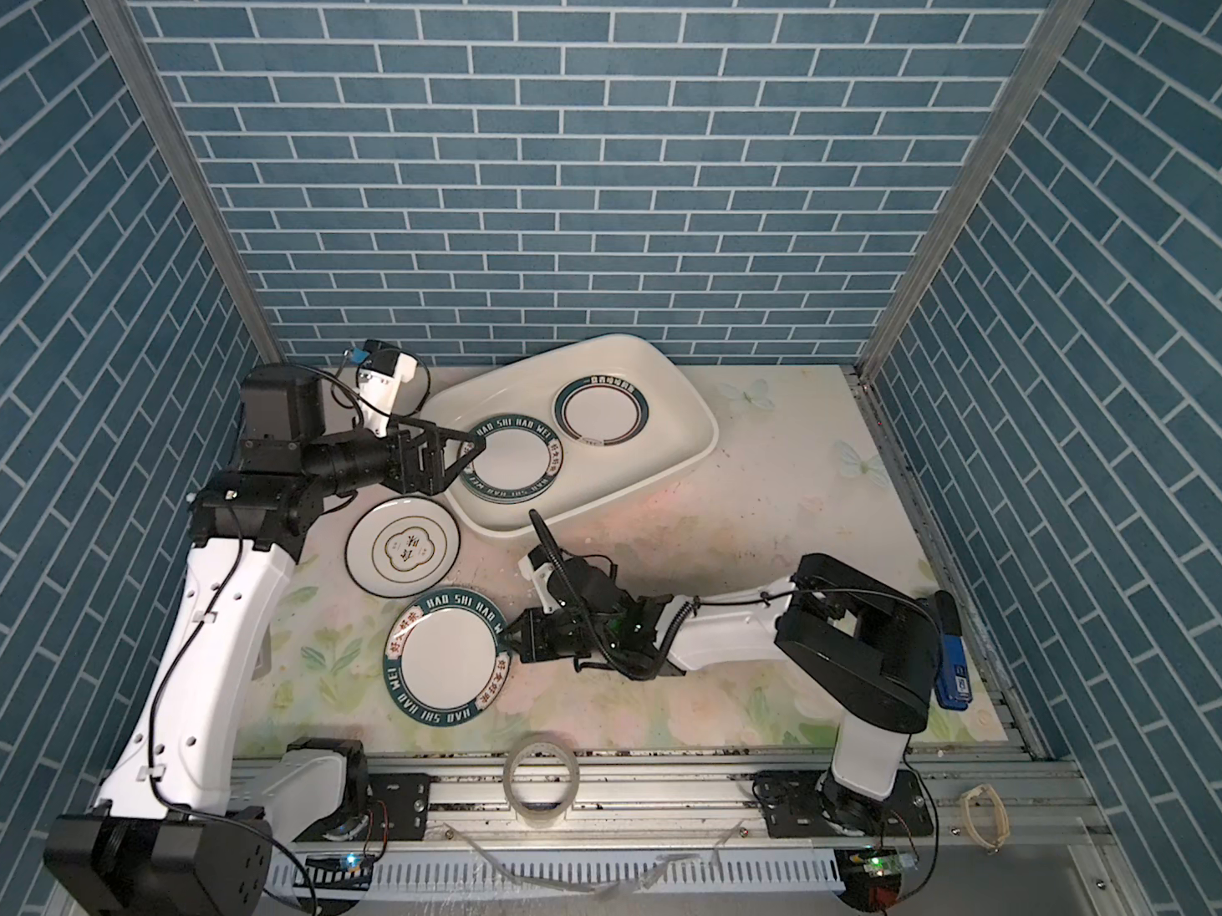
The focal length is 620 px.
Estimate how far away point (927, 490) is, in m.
1.100
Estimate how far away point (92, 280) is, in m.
0.760
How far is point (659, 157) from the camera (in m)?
0.936
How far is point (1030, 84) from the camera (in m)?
0.838
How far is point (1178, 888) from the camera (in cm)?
132.1
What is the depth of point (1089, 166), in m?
0.761
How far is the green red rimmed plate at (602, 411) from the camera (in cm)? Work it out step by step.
True span: about 18.1 cm
Edges: (553, 411), (650, 411)
Span in pixels = 650 - 553 = 97 px
Distance from the camera = focal length * true span / span in pixels = 620 * 18.1 / 97 = 115.7 cm
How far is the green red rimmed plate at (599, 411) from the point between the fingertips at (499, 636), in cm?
47.4
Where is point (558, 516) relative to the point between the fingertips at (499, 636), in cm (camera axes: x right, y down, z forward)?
8.3, -15.6, 6.4
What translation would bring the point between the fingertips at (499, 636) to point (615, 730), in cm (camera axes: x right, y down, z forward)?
15.7, 11.0, -4.1
